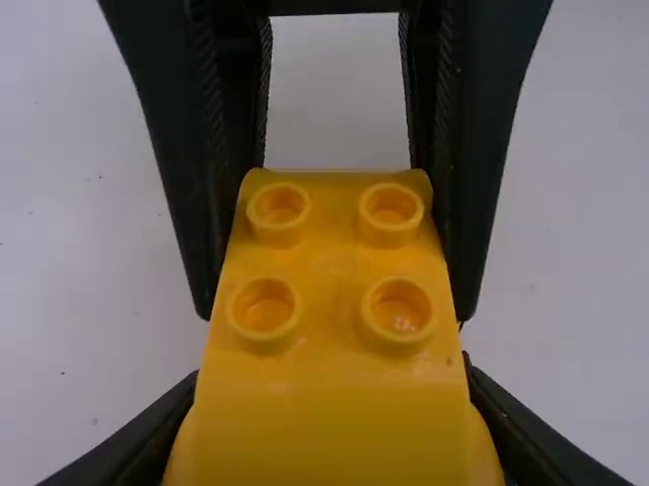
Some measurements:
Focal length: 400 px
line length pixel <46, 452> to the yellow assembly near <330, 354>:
3.5 in
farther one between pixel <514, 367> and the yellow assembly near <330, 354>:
pixel <514, 367>
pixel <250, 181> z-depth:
2.8 in
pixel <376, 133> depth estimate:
6.4 in
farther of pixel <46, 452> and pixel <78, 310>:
pixel <78, 310>
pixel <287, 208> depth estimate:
2.6 in
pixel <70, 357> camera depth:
4.3 in
